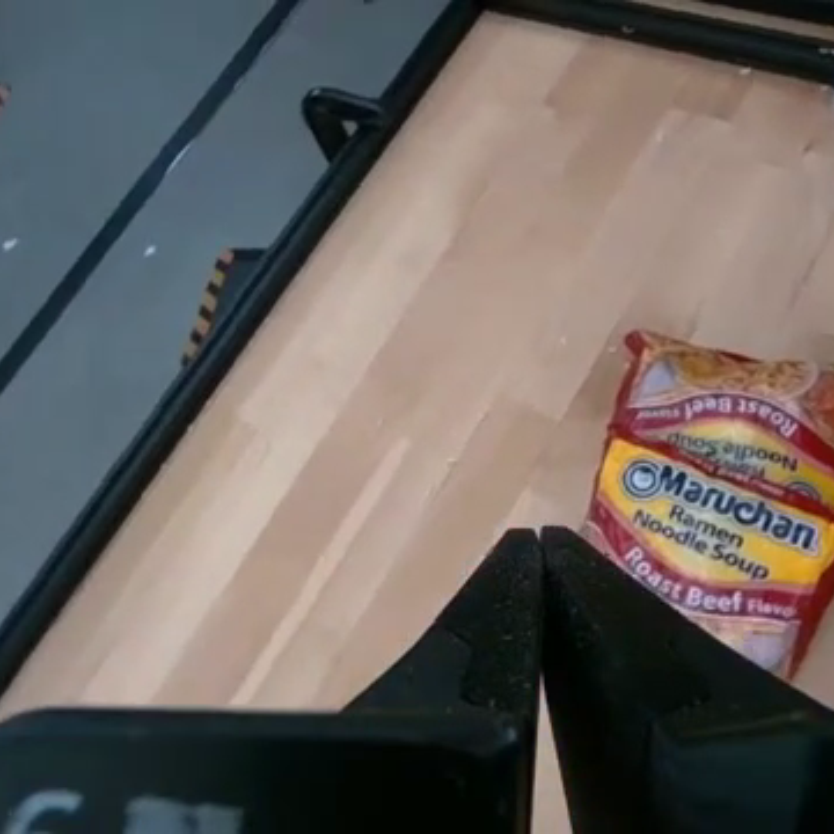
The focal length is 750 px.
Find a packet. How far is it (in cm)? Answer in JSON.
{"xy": [737, 547], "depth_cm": 36.6}
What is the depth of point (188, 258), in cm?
177.0
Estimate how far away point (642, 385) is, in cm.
43.5
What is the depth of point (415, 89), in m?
0.61
